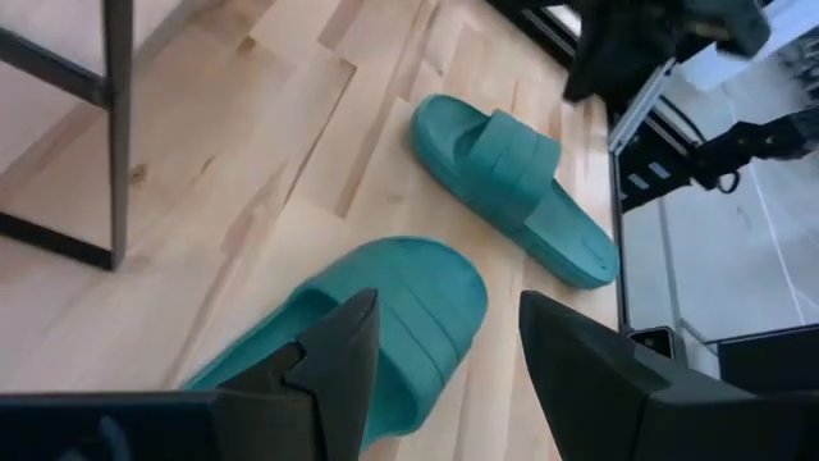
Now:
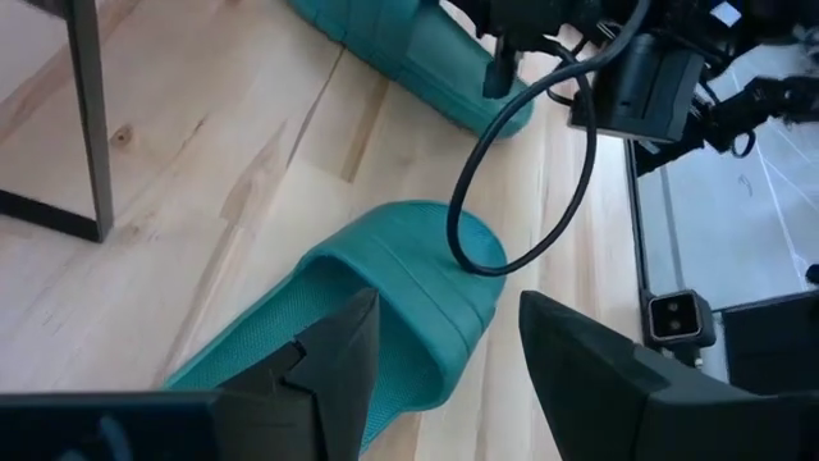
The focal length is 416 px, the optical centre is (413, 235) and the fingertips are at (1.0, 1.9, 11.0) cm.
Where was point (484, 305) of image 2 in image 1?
[461, 337]
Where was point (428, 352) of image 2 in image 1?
[402, 381]
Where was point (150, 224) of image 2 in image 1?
[158, 255]
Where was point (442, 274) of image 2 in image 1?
[422, 308]
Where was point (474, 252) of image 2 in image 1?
[455, 288]
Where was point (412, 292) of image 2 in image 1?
[393, 325]
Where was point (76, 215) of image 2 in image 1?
[92, 245]
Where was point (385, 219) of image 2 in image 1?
[374, 254]
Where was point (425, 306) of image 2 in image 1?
[403, 338]
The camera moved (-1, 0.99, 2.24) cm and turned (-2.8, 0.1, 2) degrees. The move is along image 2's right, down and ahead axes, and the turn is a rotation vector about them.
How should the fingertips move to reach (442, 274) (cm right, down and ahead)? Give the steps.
Same point in image 1: (422, 308)
Lens distortion: small
Without the rotation = (422, 308) rotated by (2.8, -0.1, -2) degrees = (423, 287)
Disparity in x = 423 − 442 = -19 px
Pixels from centre = 423 − 413 = 10 px
Depth = (focal length × move right − pixels from centre × move ahead) / disparity = (416 × (-1) − 10 × 2.24) / (-19) = (-416 − 22.4) / (-19) = -438.4 / (-19) = 23.1 cm
Right of the camera = (x − centre x) × depth / focal length = (442 − 413) × 23.1 / 416 = 1.6 cm
Down from the camera = (y − centre y) × depth / focal length = (274 − 235) × 23.1 / 416 = 2.2 cm
Offset = (right, down, depth) − fingertips = (1.6, 2.2, 23.1) − (1.0, 1.9, 11.0) = (0.6, 0.3, 12.1) cm
Is that point where the fingertips would close? no
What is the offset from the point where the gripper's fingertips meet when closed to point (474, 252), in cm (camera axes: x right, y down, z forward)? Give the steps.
Same point in image 1: (455, 288)
Lens distortion: small
Without the rotation = (455, 288) rotated by (2.8, -0.1, -2) degrees = (456, 266)
Disparity in x = 456 − 474 = -18 px
Pixels from centre = 456 − 413 = 43 px
Depth = (focal length × move right − pixels from centre × move ahead) / disparity = (416 × (-1) − 43 × 2.24) / (-18) = (-416 − 96.32) / (-18) = -512.32 / (-18) = 28.5 cm
Right of the camera = (x − centre x) × depth / focal length = (474 − 413) × 28.5 / 416 = 4.2 cm
Down from the camera = (y − centre y) × depth / focal length = (252 − 235) × 28.5 / 416 = 1.2 cm
Offset = (right, down, depth) − fingertips = (4.2, 1.2, 28.5) − (1.0, 1.9, 11.0) = (3.2, -0.7, 17.5) cm
Is that point where the fingertips would close? no
